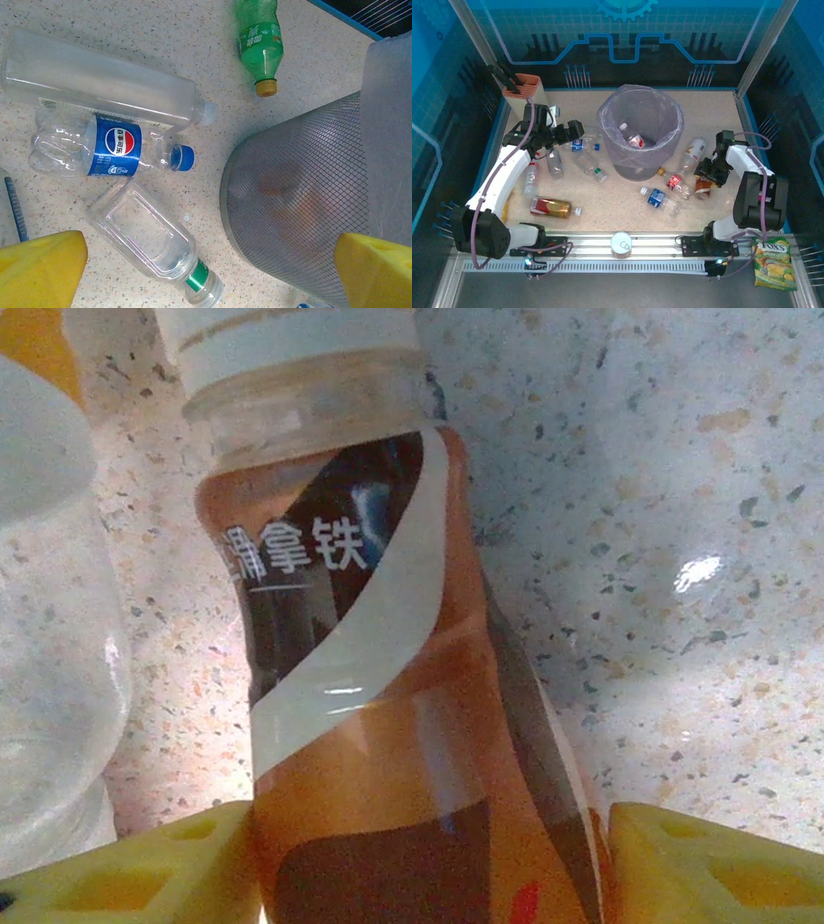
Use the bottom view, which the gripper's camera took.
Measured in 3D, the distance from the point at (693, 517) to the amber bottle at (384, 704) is 0.062 m.
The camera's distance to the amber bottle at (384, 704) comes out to 0.069 m.
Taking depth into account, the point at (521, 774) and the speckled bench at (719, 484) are 0.057 m apart.
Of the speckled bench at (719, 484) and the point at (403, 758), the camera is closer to the point at (403, 758).
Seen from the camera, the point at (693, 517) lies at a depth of 0.093 m.
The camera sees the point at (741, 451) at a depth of 0.087 m.
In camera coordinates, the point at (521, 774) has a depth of 0.075 m.
